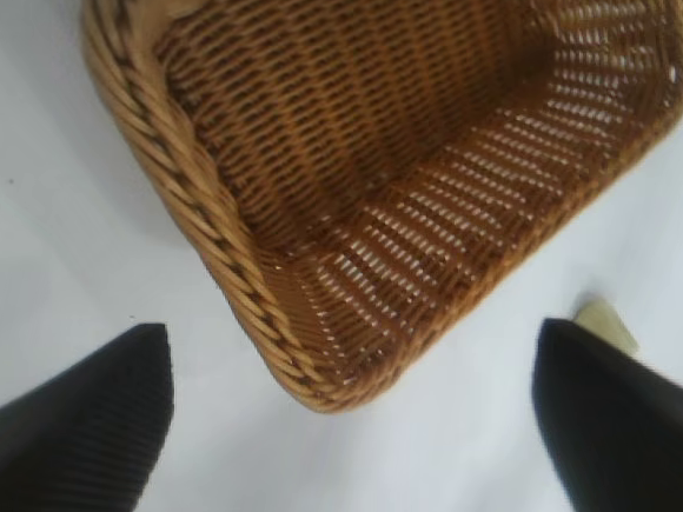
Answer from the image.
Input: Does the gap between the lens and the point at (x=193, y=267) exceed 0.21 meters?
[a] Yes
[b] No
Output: [a] Yes
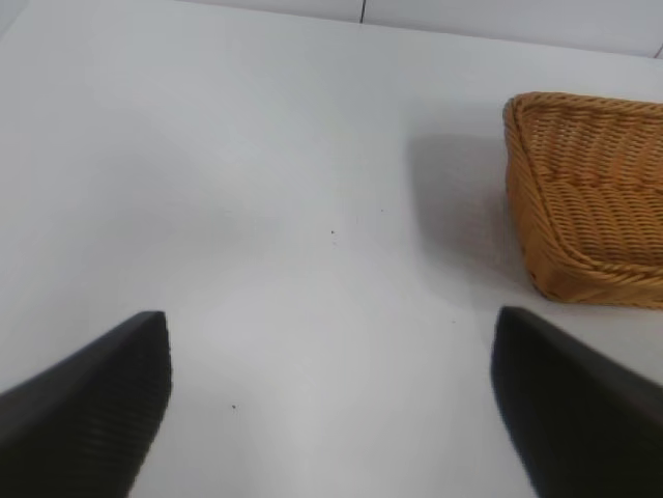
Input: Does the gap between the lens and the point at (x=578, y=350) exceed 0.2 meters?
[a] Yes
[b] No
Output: [b] No
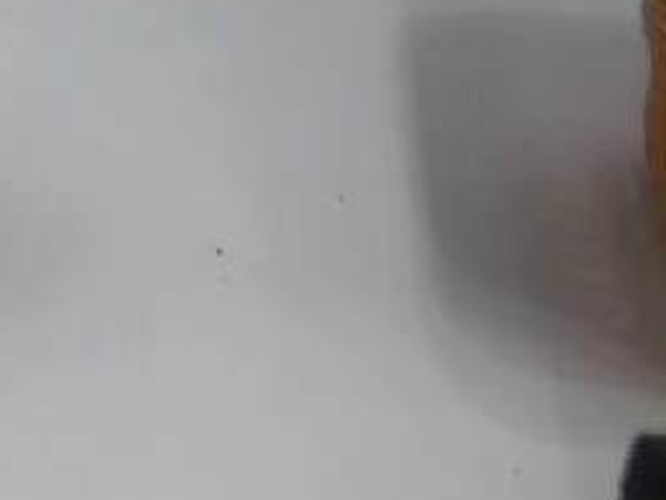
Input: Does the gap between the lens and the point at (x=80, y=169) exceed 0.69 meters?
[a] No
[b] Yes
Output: [a] No
